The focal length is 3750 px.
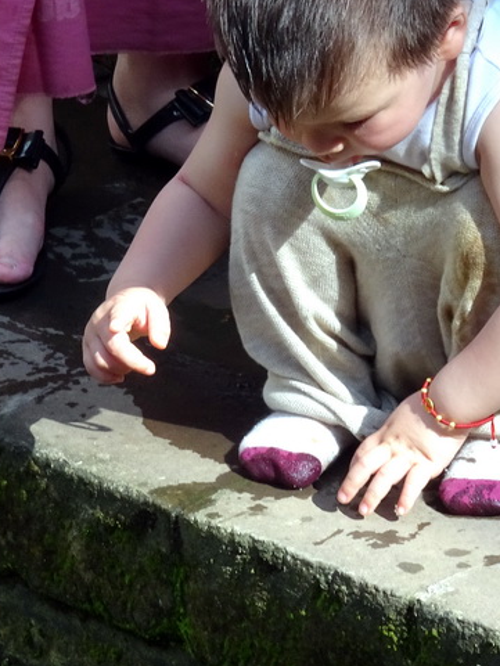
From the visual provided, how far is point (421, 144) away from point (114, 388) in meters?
0.84

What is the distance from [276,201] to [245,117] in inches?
4.3

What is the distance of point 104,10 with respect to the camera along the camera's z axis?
201 inches

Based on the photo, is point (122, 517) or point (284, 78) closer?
point (284, 78)

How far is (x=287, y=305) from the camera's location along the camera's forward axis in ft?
12.9

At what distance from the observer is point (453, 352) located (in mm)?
3879

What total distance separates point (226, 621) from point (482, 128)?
63 centimetres

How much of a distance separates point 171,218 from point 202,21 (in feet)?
3.79

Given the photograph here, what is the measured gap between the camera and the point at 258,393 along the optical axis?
14.1ft

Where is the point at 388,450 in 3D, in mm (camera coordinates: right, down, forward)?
(139, 118, 3758)

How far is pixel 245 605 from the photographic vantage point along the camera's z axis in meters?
3.80

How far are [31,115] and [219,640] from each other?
1.31 metres

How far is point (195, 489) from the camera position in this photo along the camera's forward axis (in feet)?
12.8

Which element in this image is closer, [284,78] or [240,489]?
[284,78]

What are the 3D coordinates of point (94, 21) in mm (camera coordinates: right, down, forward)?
(-210, -423, 5091)

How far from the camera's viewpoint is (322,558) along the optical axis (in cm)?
364

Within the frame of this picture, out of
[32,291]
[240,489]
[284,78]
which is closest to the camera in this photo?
[284,78]

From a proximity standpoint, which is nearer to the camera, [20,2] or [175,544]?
[175,544]

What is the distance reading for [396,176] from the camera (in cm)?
369

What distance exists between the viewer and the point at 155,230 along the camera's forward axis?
4064mm

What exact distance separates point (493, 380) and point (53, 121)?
169cm

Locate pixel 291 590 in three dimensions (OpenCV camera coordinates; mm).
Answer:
(41, 254, 3694)

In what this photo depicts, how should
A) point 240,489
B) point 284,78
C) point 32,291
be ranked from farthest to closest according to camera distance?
point 32,291
point 240,489
point 284,78
